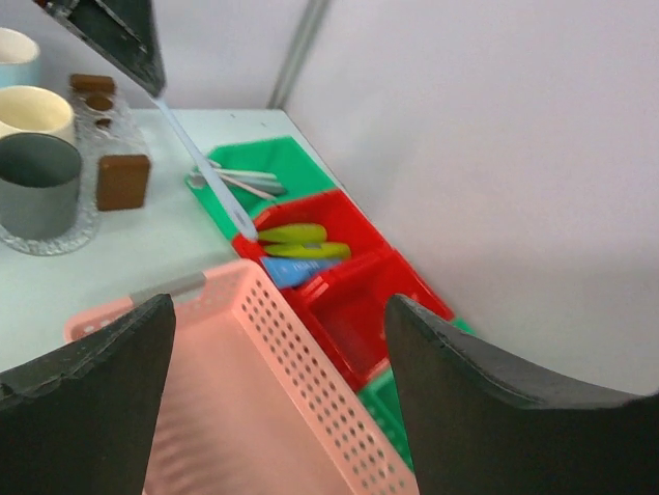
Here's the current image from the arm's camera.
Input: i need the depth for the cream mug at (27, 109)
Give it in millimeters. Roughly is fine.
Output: 540 millimetres
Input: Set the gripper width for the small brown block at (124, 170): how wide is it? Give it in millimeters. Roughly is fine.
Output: 58 millimetres
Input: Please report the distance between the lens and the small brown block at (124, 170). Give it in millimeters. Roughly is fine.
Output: 532 millimetres
